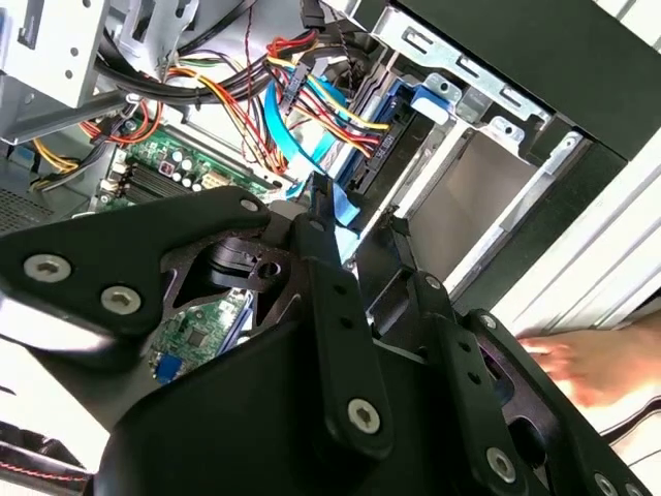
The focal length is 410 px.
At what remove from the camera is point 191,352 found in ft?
1.438

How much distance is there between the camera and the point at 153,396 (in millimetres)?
61

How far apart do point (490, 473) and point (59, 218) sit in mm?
367

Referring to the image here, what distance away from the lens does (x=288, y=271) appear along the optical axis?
11.3 cm

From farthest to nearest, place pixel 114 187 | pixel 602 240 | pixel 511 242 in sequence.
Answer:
pixel 602 240
pixel 114 187
pixel 511 242

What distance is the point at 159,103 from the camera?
307 millimetres

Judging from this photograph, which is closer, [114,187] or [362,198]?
[362,198]

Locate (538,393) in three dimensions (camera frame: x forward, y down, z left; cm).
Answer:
(9.8, 3.6, -5.1)

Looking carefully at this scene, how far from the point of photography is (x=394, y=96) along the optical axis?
0.191 meters

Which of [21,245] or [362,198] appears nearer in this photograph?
[21,245]

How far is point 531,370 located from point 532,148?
111mm

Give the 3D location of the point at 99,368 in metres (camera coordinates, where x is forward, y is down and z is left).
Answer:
(0.065, 0.020, 0.037)

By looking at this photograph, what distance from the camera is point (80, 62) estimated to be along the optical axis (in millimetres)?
171

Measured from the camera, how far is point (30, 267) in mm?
64

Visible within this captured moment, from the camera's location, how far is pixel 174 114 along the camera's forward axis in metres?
0.327

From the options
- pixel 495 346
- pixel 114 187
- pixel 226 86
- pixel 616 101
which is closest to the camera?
pixel 495 346

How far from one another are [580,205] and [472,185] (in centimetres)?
10.3

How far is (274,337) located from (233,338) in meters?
0.364

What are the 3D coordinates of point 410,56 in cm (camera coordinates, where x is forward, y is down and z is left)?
(16.2, -7.6, -3.2)

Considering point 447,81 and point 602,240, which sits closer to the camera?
point 447,81

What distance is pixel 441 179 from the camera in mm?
347

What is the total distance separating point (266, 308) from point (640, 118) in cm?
16.9

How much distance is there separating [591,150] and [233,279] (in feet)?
0.522
